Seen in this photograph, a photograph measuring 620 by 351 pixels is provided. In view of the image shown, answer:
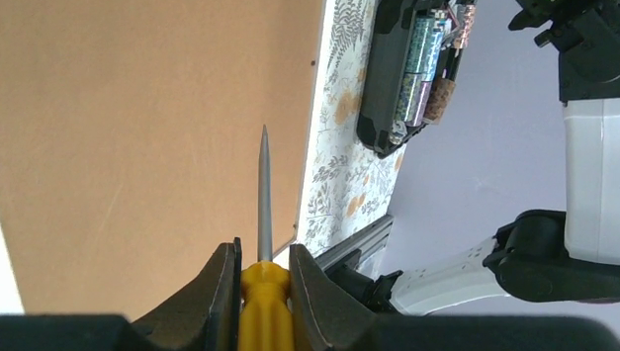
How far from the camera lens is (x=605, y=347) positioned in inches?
1.35

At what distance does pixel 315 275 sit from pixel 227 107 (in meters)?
0.24

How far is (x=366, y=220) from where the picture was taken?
0.85 metres

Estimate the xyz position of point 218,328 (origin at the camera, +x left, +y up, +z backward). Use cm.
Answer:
(1.6, -2.7, -7.1)

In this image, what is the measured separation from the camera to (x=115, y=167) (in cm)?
25.0

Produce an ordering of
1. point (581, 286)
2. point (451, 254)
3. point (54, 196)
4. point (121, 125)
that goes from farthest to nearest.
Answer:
point (451, 254) → point (581, 286) → point (121, 125) → point (54, 196)

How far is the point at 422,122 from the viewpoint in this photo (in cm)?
71.6

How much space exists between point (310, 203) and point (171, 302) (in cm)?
49.3

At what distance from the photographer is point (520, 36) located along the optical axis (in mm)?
848

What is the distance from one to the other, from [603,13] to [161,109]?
323 millimetres

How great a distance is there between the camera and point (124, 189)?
0.26 metres

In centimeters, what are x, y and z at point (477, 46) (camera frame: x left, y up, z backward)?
(-32.9, 25.5, -88.5)

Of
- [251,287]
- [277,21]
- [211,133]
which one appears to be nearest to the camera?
[251,287]

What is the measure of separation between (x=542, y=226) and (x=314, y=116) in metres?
0.28

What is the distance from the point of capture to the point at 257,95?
35.6 centimetres

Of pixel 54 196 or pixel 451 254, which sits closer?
pixel 54 196

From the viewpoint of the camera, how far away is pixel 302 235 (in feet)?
1.94

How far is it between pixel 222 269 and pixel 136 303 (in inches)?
9.14

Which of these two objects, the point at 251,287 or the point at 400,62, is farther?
the point at 400,62

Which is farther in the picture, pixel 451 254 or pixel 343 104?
pixel 451 254

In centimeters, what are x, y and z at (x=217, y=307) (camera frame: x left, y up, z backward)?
(1.9, -2.7, -8.4)

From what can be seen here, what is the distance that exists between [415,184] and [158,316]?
95.6 centimetres

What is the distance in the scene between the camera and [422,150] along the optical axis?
97.4 cm
